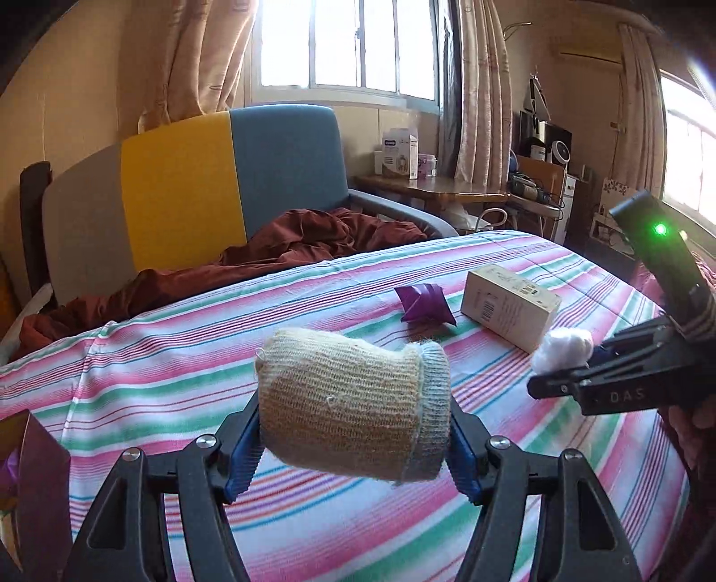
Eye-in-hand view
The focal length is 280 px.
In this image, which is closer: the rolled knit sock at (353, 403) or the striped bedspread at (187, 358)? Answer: rolled knit sock
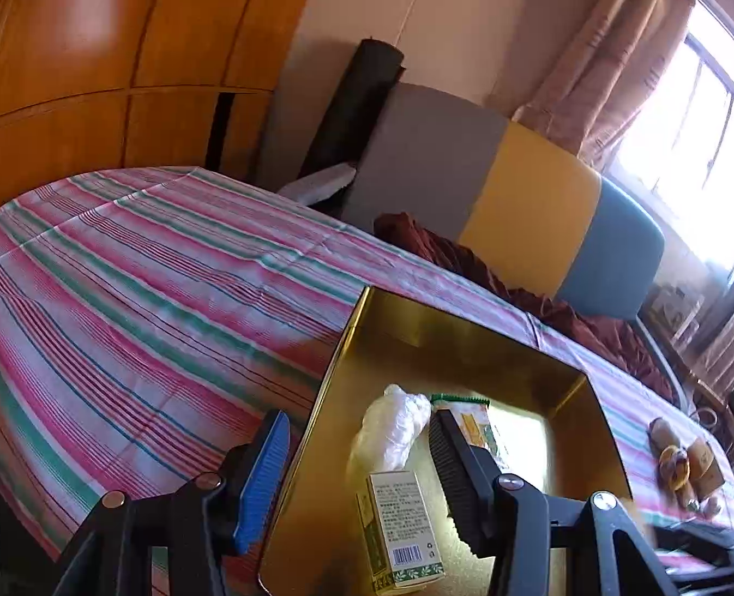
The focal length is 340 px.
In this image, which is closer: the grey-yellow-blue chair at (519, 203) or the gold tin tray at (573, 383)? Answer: gold tin tray
